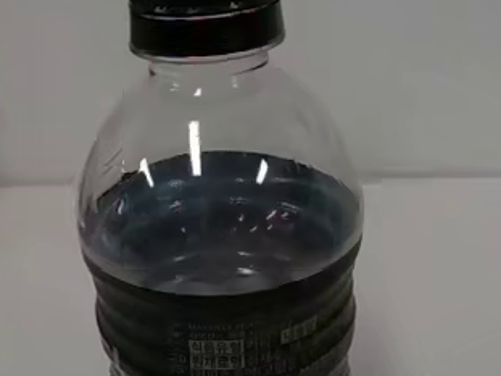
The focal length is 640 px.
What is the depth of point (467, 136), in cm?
40.1
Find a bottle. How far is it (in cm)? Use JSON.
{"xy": [221, 234], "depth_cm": 13.0}
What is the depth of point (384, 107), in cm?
39.6
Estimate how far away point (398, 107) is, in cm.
39.5
